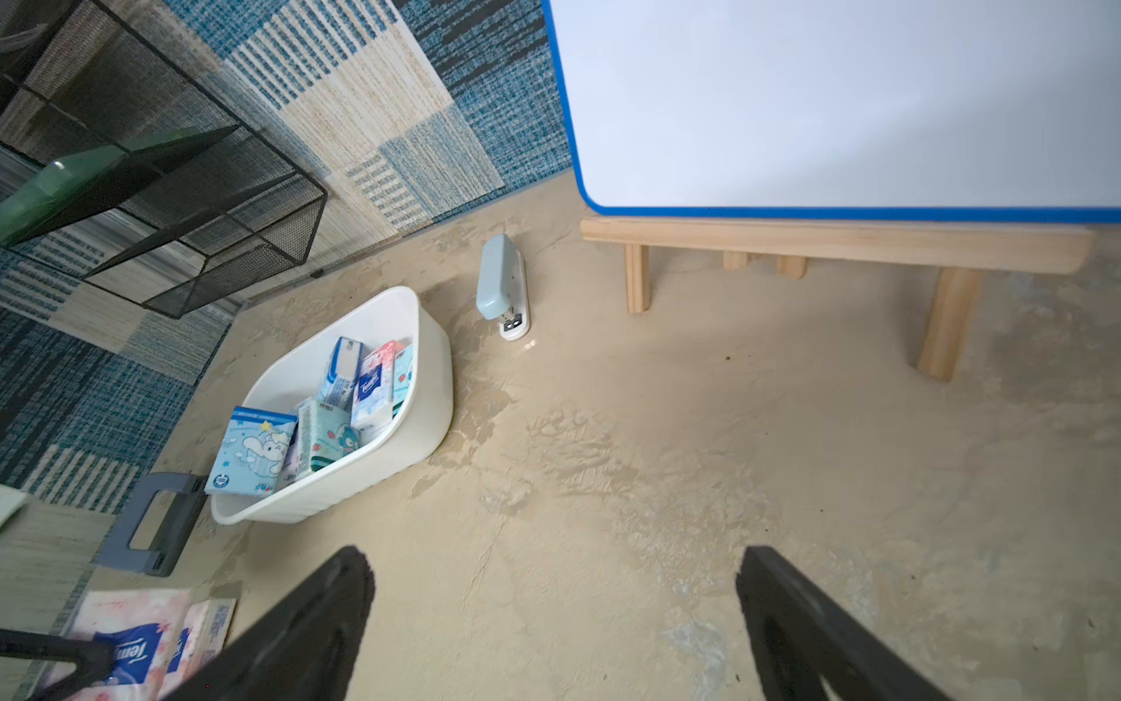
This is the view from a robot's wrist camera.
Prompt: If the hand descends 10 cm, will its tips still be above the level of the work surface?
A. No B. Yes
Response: B

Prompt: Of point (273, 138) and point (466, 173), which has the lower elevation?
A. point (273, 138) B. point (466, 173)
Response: B

